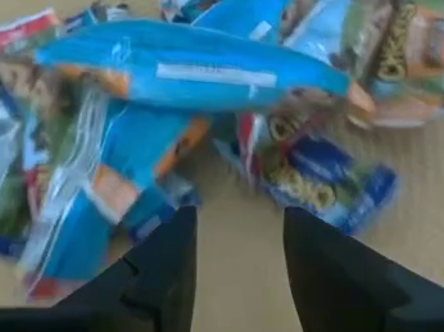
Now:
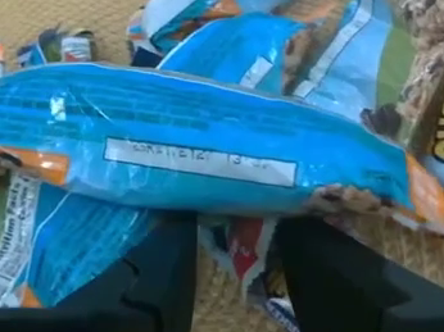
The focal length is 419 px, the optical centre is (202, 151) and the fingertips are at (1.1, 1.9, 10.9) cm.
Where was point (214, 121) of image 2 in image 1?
[231, 54]
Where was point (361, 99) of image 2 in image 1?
[329, 46]
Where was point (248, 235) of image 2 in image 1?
[247, 130]
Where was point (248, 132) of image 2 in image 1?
[252, 59]
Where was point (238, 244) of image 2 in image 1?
[244, 143]
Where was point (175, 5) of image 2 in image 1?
out of view
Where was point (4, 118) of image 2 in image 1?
[89, 49]
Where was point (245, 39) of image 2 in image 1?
[252, 9]
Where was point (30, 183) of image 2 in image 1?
[98, 103]
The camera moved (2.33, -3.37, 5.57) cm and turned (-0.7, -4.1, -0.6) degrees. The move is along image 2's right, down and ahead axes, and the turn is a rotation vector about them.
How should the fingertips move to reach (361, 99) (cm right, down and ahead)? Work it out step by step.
In image 1: (329, 46)
Lens distortion: small
With the camera's turn undone = (329, 46) rotated by (0.7, 4.1, 0.6) degrees = (364, 39)
Parallax in y = 39 - 99 = -60 px
Pixels from centre = 39 - 151 = -112 px
Depth = (focal length * move down - pixels from centre * move ahead) / parallax = (419 * (-3.37) - (-112) * 5.57) / (-60) = (-1412.03 - (-623.84)) / (-60) = -788.19 / (-60) = 13.1 cm
Right of the camera = (x - centre x) * depth / focal length = (361 - 202) * 13.1 / 419 = 5.0 cm
Down from the camera = (y - centre y) * depth / focal length = (99 - 151) * 13.1 / 419 = -1.6 cm
Offset = (right, down, depth) - fingertips = (5.0, -1.6, 13.1) - (1.1, 1.9, 10.9) = (3.9, -3.5, 2.2) cm
If I closed now, would that point be between the fingertips? no
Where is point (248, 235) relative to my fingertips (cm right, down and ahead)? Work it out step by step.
In image 1: (247, 130)
Lens distortion: small
With the camera's turn undone = (247, 130) rotated by (0.7, 4.1, 0.6) degrees = (278, 125)
Parallax in y = 125 - 235 = -110 px
Pixels from centre = 125 - 151 = -26 px
Depth = (focal length * move down - pixels from centre * move ahead) / parallax = (419 * (-3.37) - (-26) * 5.57) / (-110) = (-1412.03 - (-144.82)) / (-110) = -1267.21 / (-110) = 11.5 cm
Right of the camera = (x - centre x) * depth / focal length = (248 - 202) * 11.5 / 419 = 1.3 cm
Down from the camera = (y - centre y) * depth / focal length = (235 - 151) * 11.5 / 419 = 2.3 cm
Offset = (right, down, depth) - fingertips = (1.3, 2.3, 11.5) - (1.1, 1.9, 10.9) = (0.2, 0.4, 0.6) cm
If I closed now, would that point be between the fingertips? yes
